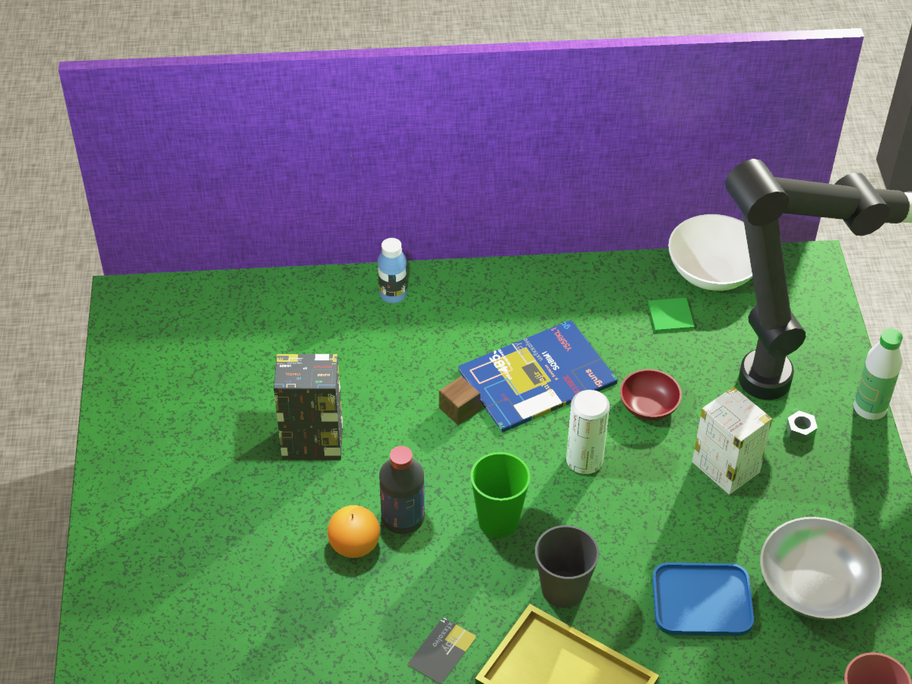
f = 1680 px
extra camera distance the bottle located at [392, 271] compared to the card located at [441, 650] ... 0.4 metres
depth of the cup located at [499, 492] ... 2.3 metres
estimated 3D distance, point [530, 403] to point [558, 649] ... 0.4 metres
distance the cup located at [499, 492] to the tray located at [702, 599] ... 0.3 metres
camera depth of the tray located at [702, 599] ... 2.3 metres
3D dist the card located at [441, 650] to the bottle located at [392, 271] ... 0.6 metres
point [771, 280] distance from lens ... 2.3 metres
